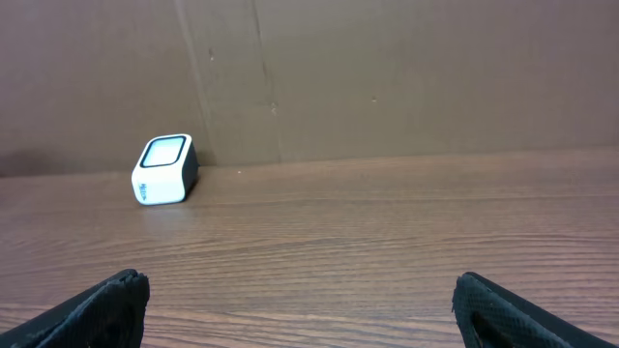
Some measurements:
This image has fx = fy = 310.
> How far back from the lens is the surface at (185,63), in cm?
59.7
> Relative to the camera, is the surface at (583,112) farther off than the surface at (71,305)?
Yes
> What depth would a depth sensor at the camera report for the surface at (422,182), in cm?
51.0
